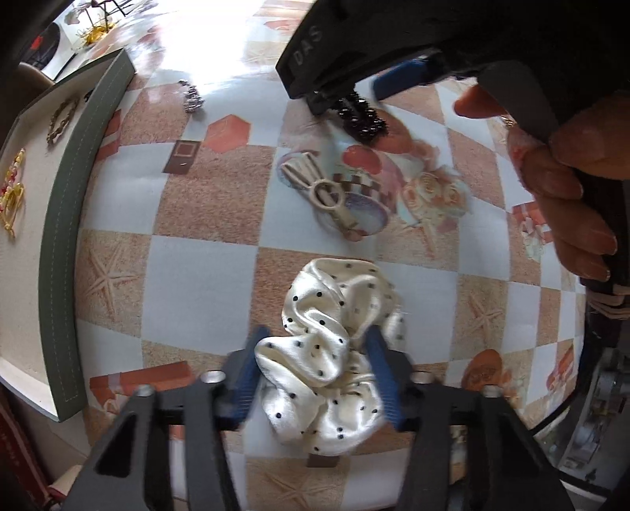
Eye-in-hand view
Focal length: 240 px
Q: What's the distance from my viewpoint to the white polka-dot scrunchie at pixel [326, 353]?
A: Its depth is about 9.8 cm.
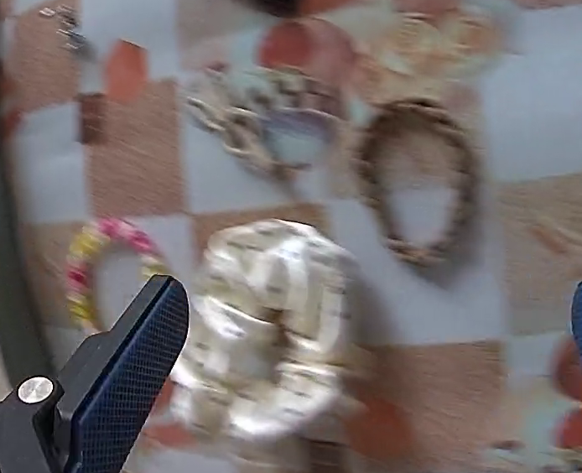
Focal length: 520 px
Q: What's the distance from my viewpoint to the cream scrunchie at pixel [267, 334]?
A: Its depth is about 20.5 cm.
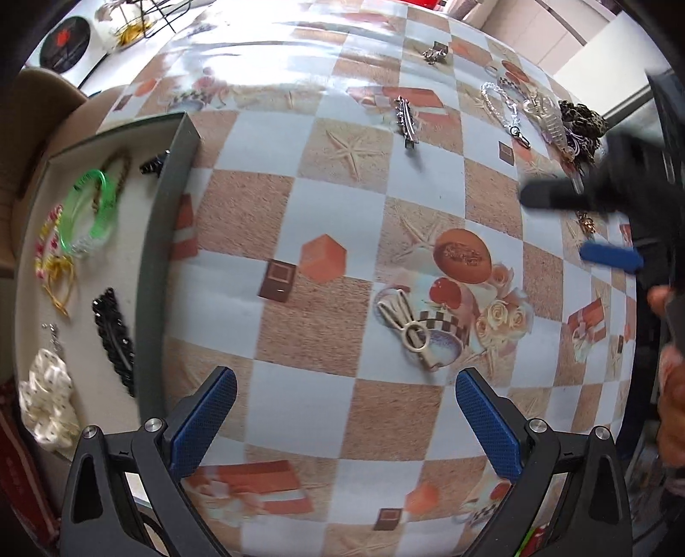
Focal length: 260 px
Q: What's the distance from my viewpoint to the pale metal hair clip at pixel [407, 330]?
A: Its depth is about 17.3 cm.
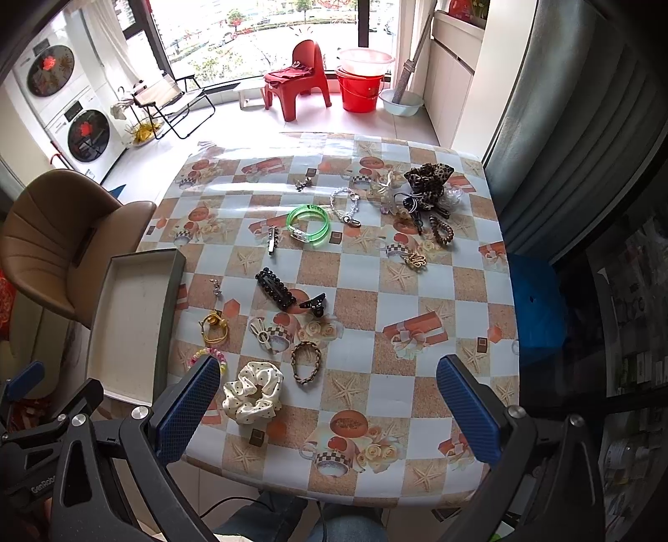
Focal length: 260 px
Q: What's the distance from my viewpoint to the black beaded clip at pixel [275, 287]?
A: Its depth is about 40.8 cm.
